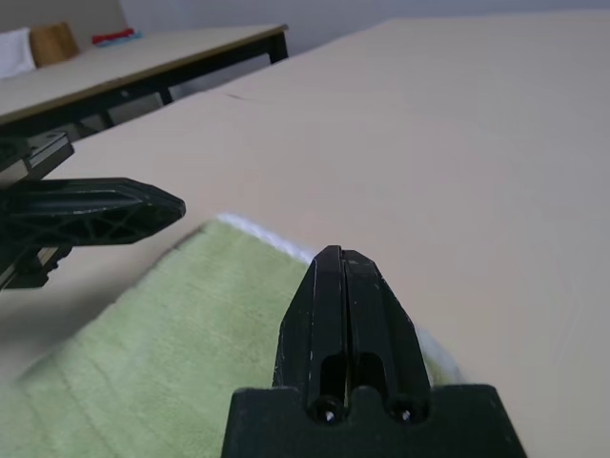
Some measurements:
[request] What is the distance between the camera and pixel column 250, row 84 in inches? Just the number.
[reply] 26.4
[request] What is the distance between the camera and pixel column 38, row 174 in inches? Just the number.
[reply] 7.5
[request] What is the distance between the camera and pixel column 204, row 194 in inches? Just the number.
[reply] 13.6
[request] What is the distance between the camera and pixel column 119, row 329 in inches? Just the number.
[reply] 8.7
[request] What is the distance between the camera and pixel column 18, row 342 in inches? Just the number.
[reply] 9.0
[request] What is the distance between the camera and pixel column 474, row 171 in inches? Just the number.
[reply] 12.3
